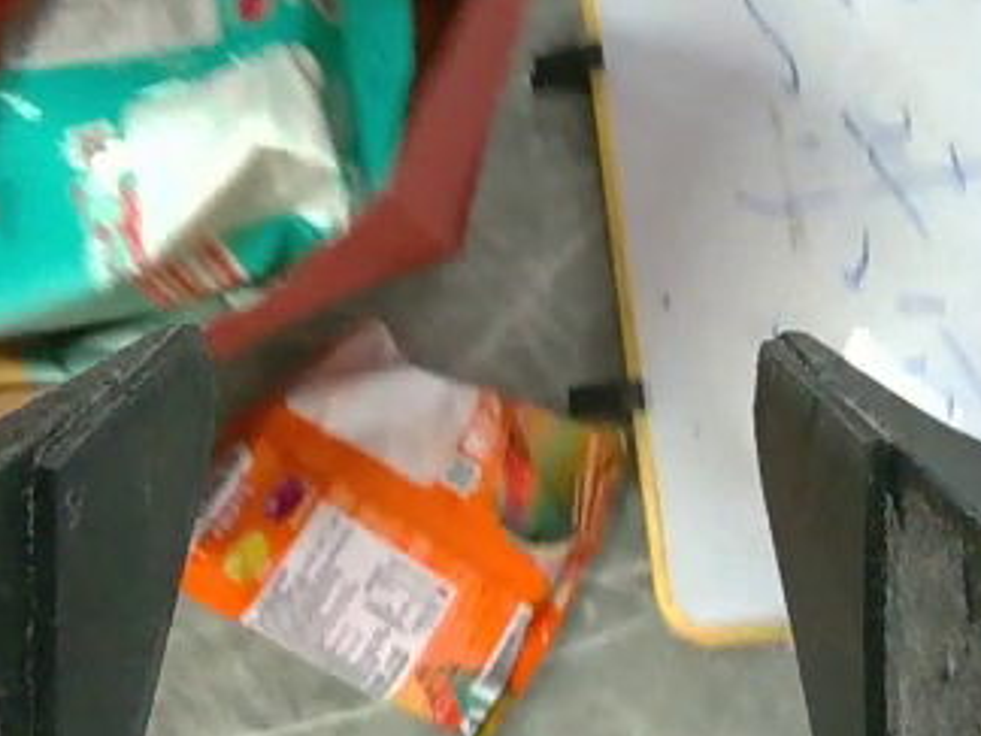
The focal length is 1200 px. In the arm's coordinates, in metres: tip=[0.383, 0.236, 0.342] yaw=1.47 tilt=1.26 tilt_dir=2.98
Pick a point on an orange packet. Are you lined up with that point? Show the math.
Orange packet: at (401, 525)
Spot straight below the gripper: (370, 551)
Offset right in the image ≈ 0.010 m
Offset up in the image ≈ 0.010 m
Image right, in the arm's axes = (cos(yaw), sin(yaw)) = (cos(1.47), sin(1.47)) = (0.101, 0.995)
Image up, in the arm's axes = (-sin(yaw), cos(yaw)) = (-0.995, 0.101)
Move = offset right × image right + offset up × image up = 0.010 × (0.101, 0.995) + 0.010 × (-0.995, 0.101) = (-0.009, 0.011) m
Goal = tip + move = (0.383, 0.236) + (-0.009, 0.011) = (0.374, 0.247) m
Distance to move = √((-0.009)² + 0.011²) = 0.014 m
Lined up (within 0.02 m)? 0.014 < 0.02, so yes
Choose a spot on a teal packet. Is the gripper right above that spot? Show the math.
Teal packet: at (186, 122)
Spot straight below the gripper: (370, 551)
Offset right in the image ≈ -0.062 m
Offset up in the image ≈ 0.100 m
Image right, in the arm's axes = (cos(yaw), sin(yaw)) = (cos(1.47), sin(1.47)) = (0.101, 0.995)
Image up, in the arm's axes = (-sin(yaw), cos(yaw)) = (-0.995, 0.101)
Move = offset right × image right + offset up × image up = -0.062 × (0.101, 0.995) + 0.100 × (-0.995, 0.101) = (-0.106, -0.052) m
Goal = tip + move = (0.383, 0.236) + (-0.106, -0.052) = (0.277, 0.184) m
Distance to move = √((-0.106)² + (-0.052)²) = 0.118 m
Lined up (within 0.02 m)? 0.118 ≥ 0.02, so no
